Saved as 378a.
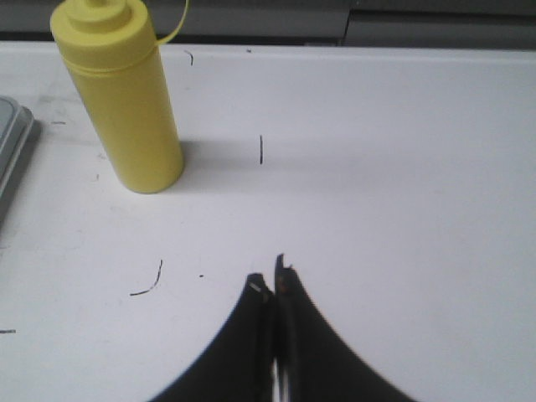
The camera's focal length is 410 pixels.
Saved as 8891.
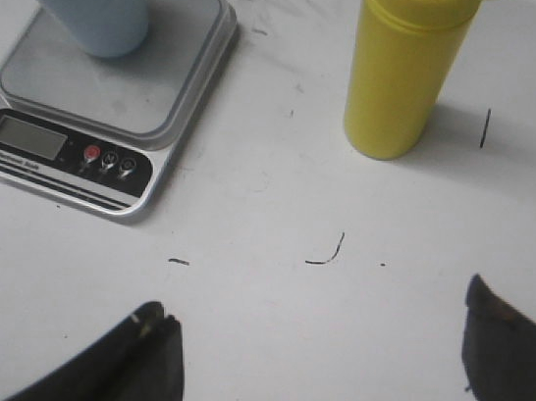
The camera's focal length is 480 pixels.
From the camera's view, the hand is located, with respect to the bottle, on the left.
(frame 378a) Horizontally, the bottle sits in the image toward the left.
